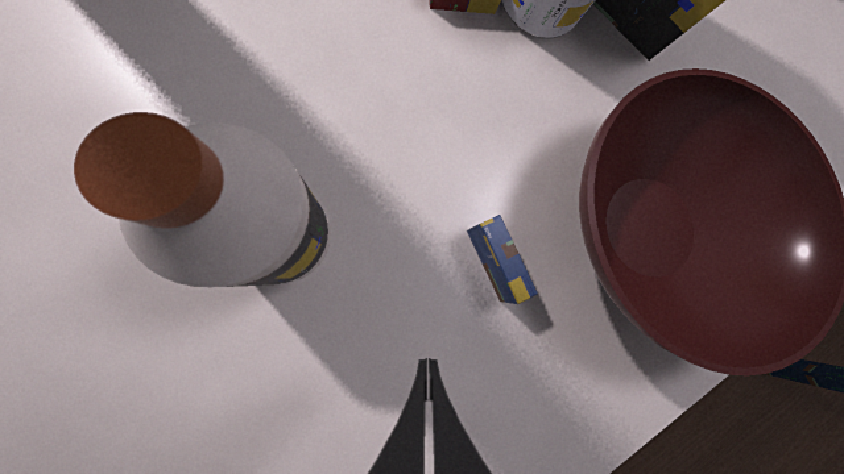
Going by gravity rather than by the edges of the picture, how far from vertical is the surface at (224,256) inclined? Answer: 37°
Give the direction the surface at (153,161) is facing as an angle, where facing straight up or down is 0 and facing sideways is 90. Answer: 0°
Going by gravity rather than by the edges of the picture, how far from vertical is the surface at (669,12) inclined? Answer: 0°
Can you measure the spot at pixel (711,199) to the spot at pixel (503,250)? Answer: 19.6 cm
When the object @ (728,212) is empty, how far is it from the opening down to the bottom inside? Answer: 5.7 cm
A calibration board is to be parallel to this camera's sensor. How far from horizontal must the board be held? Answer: 12°
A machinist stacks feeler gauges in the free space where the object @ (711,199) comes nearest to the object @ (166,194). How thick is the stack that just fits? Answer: 15.4 cm
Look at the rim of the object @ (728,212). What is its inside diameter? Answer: 19.0 cm
